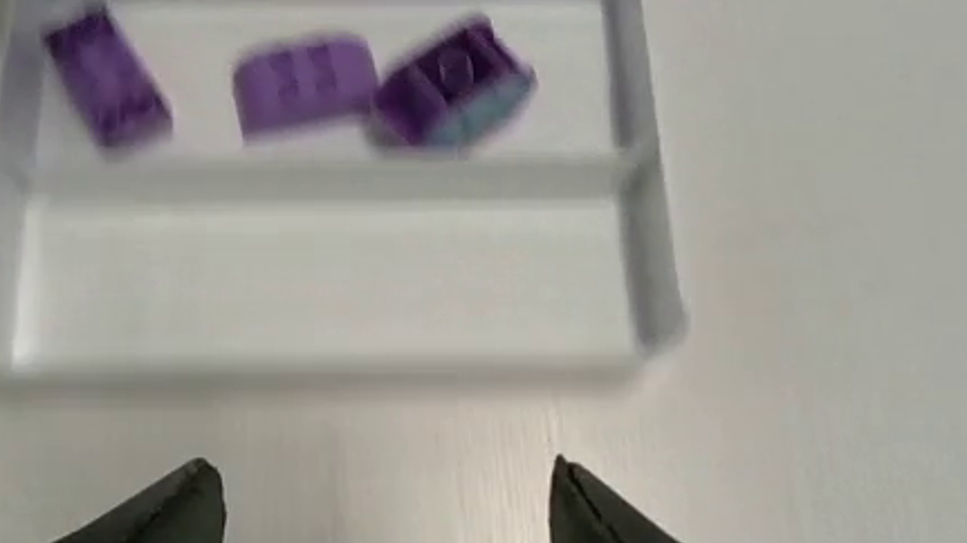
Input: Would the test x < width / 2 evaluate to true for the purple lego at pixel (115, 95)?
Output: yes
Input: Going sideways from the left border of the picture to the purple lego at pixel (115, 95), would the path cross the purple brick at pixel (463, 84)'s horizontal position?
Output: no
